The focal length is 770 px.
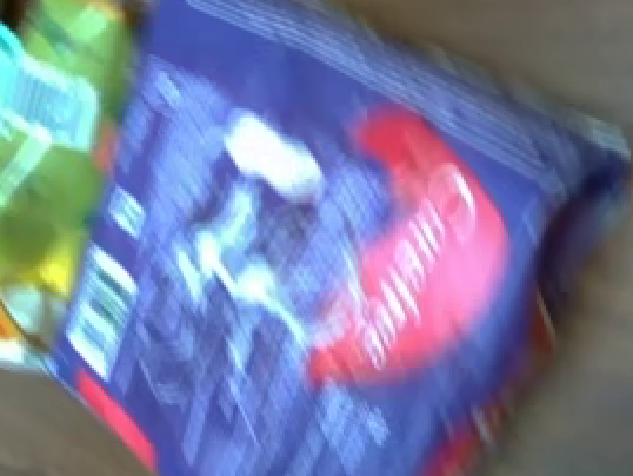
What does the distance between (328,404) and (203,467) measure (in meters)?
0.044

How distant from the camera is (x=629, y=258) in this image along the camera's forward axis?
0.190 m

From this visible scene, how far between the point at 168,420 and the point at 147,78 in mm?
88

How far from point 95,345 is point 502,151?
0.124 meters

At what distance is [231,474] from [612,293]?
103 mm

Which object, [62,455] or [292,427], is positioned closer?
[292,427]

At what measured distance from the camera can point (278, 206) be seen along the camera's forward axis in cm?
17.0

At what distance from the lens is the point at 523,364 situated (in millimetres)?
157

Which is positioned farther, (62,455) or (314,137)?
(62,455)

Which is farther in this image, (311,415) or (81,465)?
(81,465)

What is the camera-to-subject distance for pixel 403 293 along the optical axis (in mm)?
155

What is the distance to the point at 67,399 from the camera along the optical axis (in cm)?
30.0

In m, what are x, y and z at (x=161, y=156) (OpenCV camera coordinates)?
(-0.040, -0.020, 0.192)

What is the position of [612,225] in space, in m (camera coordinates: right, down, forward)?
(0.071, -0.003, 0.191)

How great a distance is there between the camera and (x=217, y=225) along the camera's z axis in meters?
0.180

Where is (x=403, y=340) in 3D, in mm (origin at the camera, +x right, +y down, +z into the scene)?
(17, 21, 155)

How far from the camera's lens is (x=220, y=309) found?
0.181 metres

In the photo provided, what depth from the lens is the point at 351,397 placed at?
6.38 inches

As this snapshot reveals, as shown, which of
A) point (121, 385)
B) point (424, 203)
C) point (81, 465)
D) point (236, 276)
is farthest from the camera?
point (81, 465)

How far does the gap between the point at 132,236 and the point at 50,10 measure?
6.8 centimetres

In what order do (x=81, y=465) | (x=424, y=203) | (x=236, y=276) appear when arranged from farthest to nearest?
(x=81, y=465)
(x=236, y=276)
(x=424, y=203)

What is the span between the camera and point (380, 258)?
6.19 inches

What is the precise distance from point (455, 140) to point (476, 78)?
0.062 metres
